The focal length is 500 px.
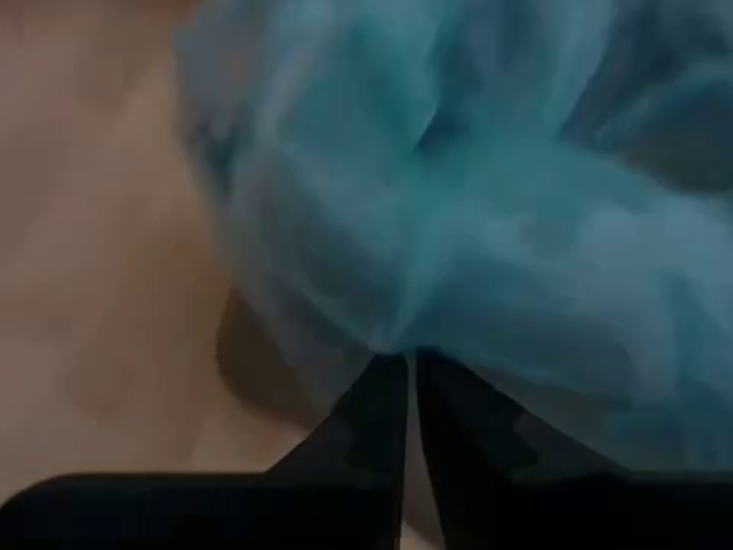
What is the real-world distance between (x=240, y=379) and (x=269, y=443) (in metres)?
0.042

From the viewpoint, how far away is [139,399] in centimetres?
26.9

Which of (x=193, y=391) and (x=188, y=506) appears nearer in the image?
(x=188, y=506)

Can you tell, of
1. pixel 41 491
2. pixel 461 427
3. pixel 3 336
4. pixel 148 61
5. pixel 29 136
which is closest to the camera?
pixel 41 491

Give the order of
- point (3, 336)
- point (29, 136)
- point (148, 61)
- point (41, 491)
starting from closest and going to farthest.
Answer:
point (41, 491) < point (3, 336) < point (29, 136) < point (148, 61)

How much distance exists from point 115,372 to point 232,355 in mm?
64

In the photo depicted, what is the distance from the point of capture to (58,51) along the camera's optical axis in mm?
319

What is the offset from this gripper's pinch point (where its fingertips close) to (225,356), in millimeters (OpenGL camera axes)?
(-96, -29, -189)

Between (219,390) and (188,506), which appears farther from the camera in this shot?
(219,390)

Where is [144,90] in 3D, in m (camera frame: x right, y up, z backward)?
(-0.151, 0.125, -0.336)

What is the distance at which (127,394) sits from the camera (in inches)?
10.52

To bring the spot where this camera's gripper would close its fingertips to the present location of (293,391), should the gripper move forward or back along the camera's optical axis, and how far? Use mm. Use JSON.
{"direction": "forward", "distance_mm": 200}

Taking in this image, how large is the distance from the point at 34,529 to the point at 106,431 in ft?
0.840

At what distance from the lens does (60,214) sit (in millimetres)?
285

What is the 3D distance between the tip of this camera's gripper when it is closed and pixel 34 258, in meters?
0.254

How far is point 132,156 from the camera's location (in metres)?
0.316

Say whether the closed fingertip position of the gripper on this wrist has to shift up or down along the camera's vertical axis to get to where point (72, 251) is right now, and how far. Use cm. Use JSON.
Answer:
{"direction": "up", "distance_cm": 3.3}

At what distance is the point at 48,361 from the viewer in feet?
0.842

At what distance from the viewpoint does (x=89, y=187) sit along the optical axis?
298 mm

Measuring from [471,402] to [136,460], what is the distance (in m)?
0.241

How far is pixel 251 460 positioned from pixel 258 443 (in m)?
0.010

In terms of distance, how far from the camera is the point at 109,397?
26.3 centimetres

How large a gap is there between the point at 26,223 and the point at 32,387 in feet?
0.301

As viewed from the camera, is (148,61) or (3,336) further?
(148,61)

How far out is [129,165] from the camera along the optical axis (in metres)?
0.313

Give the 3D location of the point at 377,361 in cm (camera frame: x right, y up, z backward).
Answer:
(0.2, -1.6, -9.4)

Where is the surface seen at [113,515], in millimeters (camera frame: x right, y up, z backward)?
(-18, -17, -35)
